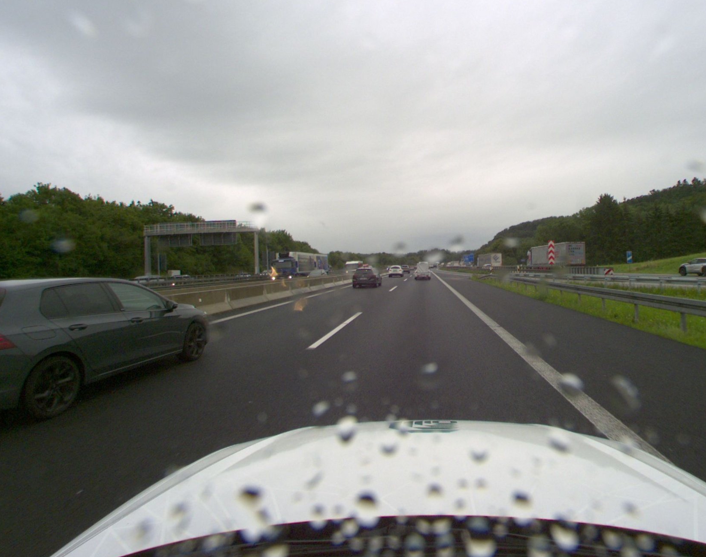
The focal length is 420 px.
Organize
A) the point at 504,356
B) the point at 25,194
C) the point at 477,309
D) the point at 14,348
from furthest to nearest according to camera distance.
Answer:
the point at 25,194
the point at 477,309
the point at 504,356
the point at 14,348

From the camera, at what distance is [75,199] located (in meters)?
61.9

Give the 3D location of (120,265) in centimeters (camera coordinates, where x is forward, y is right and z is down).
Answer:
(6476, -3184, -199)

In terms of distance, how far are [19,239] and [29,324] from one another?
61.5 m

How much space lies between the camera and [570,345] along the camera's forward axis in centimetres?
726

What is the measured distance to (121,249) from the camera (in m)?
66.0

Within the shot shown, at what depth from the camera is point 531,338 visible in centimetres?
820

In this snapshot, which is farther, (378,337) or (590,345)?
(378,337)

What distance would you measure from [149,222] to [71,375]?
80249 mm

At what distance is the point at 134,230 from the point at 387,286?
185 feet

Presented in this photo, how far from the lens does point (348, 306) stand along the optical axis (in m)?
16.5

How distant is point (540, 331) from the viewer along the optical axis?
8.93 metres

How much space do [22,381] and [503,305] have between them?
13.4 m

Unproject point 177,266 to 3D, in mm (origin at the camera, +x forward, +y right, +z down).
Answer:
(78546, -29638, -2129)

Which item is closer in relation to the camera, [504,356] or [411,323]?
[504,356]

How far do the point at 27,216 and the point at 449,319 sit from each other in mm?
55296

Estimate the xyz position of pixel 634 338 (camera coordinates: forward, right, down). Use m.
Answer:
(7.60, 5.65, 1.21)

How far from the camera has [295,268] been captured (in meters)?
52.5

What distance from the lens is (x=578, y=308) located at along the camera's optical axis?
13055 millimetres

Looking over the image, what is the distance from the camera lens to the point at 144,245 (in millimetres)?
76829

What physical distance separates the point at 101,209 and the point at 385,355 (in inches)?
2694

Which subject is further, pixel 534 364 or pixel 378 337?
pixel 378 337

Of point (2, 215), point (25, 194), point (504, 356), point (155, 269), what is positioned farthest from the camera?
point (155, 269)
